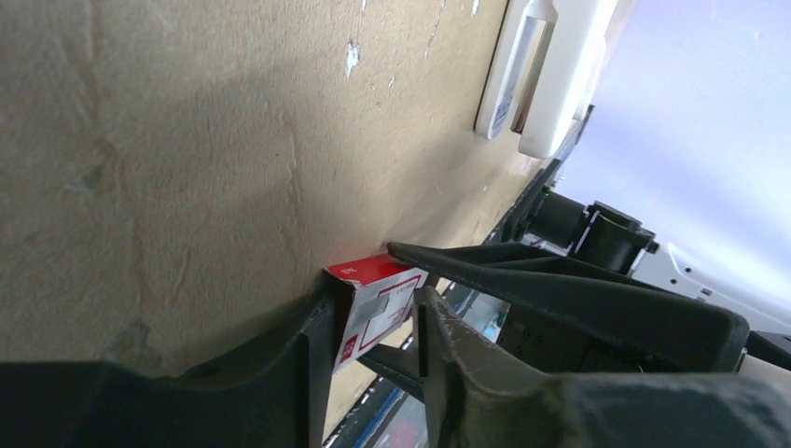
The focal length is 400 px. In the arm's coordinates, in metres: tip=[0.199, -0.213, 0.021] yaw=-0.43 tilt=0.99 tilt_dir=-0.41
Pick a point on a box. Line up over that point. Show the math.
Box: at (378, 303)
Going straight down, the gripper lands at: (374, 292)
Offset right in the image ≈ 0.001 m
Offset up in the image ≈ -0.009 m
Image right, in the arm's axes = (cos(yaw), sin(yaw)) = (cos(-0.43), sin(-0.43)) = (0.909, -0.417)
Image up, in the arm's axes = (-sin(yaw), cos(yaw)) = (0.417, 0.909)
Move = offset right × image right + offset up × image up = 0.001 × (0.909, -0.417) + (-0.009) × (0.417, 0.909) = (-0.003, -0.009) m
Goal = tip + move = (0.199, -0.213) + (-0.003, -0.009) = (0.196, -0.222) m
Distance to move = √((-0.003)² + (-0.009)²) = 0.009 m
Lined up before moving (within 0.02 m)? 0.009 < 0.02, so yes
